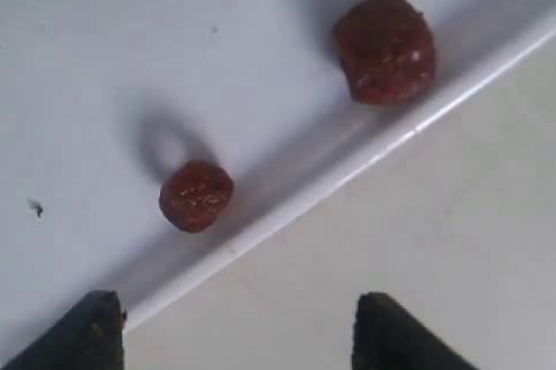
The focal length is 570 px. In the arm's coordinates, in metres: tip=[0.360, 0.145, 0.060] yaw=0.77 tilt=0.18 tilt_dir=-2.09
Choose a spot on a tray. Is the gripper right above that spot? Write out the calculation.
Tray: pixel (55, 60)
Where the gripper would land: (269, 194)
Offset right in the picture ~ -0.071 m
Offset up in the picture ~ 0.036 m
Picture right, in the arm's axes = (cos(yaw), sin(yaw)) = (cos(0.77), sin(0.77)) = (0.718, 0.696)
Picture up, in the arm's axes = (-sin(yaw), cos(yaw)) = (-0.696, 0.718)
Move = offset right * picture right + offset up * picture up = -0.071 * (0.718, 0.696) + 0.036 * (-0.696, 0.718) = (-0.076, -0.024) m
Goal = tip + move = (0.360, 0.145) + (-0.076, -0.024) = (0.284, 0.121) m
Distance to move = sqrt((-0.076)**2 + (-0.024)**2) = 0.080 m
Lined up (within 0.02 m)? 0.080 >= 0.02, so no
